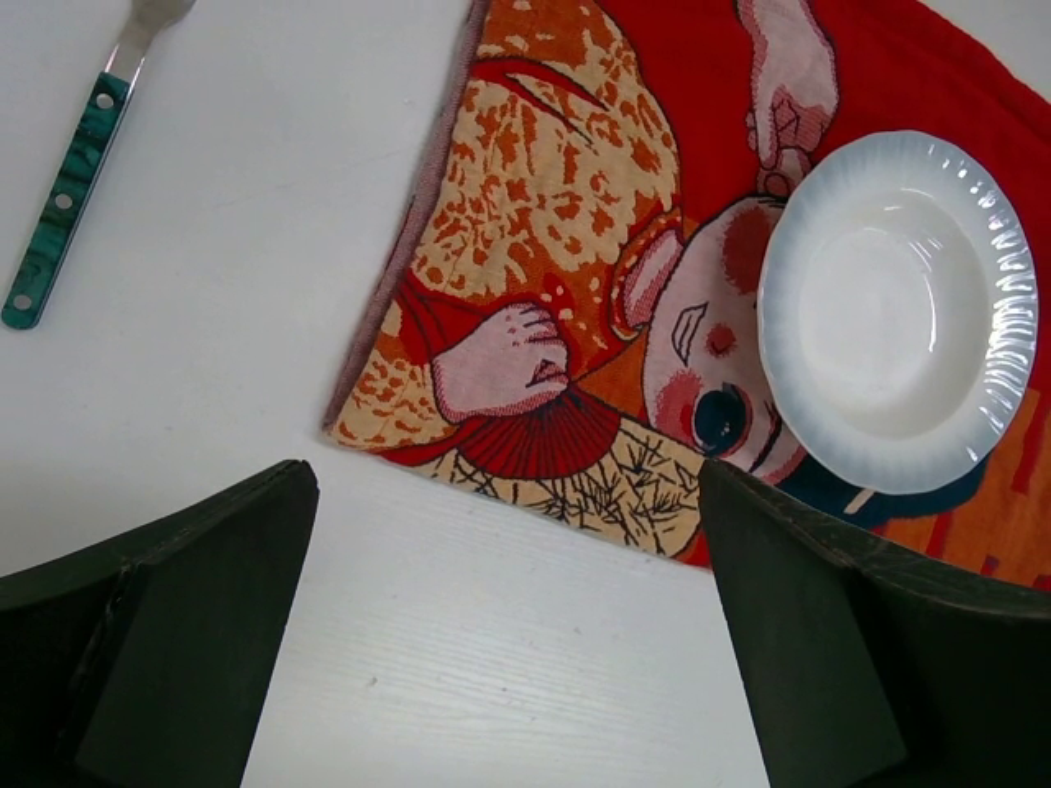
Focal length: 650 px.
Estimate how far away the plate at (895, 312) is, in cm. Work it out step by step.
Physical size ≈ 20.6 cm
Opposite edges: (898, 132), (898, 494)
Size in the image = 494 − 132 = 362 px
Depth = focal length × physical size ÷ size in the image = 650 × 20.6 ÷ 362 = 37.0 cm
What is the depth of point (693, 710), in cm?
38.7
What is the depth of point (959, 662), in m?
0.06
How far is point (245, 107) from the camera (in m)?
0.29
